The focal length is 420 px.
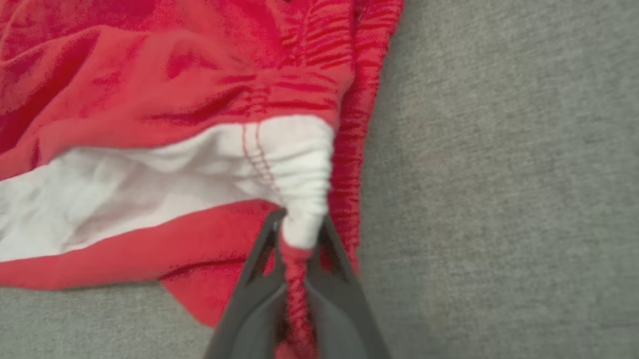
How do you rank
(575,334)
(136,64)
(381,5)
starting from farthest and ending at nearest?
(136,64) > (381,5) > (575,334)

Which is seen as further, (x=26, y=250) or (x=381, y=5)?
(x=26, y=250)

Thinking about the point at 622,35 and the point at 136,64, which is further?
the point at 136,64

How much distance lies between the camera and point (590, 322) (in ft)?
0.284

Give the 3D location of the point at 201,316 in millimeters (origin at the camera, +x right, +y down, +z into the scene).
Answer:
(-37, 43, 127)

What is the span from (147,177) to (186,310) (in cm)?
4.6

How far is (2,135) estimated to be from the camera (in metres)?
0.186

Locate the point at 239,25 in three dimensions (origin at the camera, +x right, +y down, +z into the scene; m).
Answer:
(-0.028, -0.054, 0.145)

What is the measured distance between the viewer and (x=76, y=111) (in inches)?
6.32

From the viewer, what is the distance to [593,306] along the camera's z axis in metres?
0.087

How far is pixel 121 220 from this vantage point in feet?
0.481

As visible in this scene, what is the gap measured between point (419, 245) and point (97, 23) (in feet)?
0.535

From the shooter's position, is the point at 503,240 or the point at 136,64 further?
the point at 136,64

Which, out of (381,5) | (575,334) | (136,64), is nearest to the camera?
(575,334)

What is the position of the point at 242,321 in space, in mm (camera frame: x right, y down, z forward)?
(-13, 24, 69)

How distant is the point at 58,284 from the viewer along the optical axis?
157 mm

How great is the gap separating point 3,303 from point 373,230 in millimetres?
180

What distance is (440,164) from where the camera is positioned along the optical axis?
10.6cm

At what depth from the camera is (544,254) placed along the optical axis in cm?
9.2

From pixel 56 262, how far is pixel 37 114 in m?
0.070

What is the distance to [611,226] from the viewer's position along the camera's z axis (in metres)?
0.088

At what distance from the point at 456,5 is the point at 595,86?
42mm

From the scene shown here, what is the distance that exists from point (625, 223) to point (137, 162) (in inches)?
5.19
